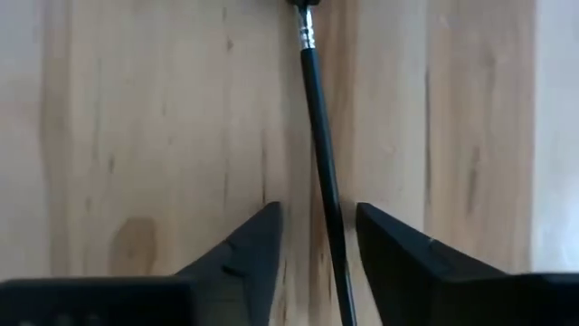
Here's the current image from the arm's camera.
Taking 15 cm as the threshold, is the spot at (176, 77) beyond it from the camera? (yes/no) Answer: No
How far would I have to move to get from the spot at (441, 211) to the spot at (498, 241) in a straight line in cm? Answer: 2.5 cm
Report the depth value at the spot at (498, 241). [cm] Answer: It's 10.4 cm away.
